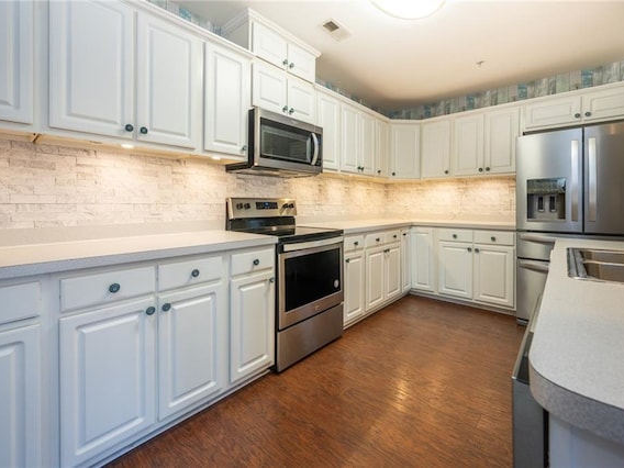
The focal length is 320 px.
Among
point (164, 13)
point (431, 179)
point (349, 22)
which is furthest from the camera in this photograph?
point (431, 179)

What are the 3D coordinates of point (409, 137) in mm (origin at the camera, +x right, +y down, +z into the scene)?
(1227, -1221, 4103)

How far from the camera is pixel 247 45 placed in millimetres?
2240

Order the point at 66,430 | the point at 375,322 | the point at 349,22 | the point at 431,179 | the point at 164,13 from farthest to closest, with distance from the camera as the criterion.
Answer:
the point at 431,179
the point at 375,322
the point at 349,22
the point at 164,13
the point at 66,430

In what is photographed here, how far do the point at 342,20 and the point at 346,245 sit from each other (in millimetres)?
1745

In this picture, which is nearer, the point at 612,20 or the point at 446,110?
the point at 612,20

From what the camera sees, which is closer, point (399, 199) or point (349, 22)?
point (349, 22)

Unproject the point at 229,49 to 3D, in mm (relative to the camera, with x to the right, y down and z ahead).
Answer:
(-550, -1213, 2067)

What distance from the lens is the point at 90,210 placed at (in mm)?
1724

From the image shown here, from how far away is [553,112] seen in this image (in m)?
3.28

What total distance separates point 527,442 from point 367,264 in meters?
2.46

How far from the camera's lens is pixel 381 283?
335cm

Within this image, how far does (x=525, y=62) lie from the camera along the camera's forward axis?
124 inches

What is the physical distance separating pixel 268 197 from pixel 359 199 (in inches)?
64.3

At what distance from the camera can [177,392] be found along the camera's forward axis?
1569 mm

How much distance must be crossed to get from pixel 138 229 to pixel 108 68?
0.89 meters

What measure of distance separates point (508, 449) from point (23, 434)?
2008 millimetres

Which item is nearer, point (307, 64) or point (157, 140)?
point (157, 140)

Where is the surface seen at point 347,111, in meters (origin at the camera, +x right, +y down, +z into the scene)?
(0.36, -1.25, 3.26)

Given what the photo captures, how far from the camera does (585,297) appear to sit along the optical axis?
91 cm

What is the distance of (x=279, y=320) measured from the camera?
6.92 feet

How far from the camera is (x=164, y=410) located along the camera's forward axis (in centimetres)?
152

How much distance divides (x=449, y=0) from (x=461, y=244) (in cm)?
231
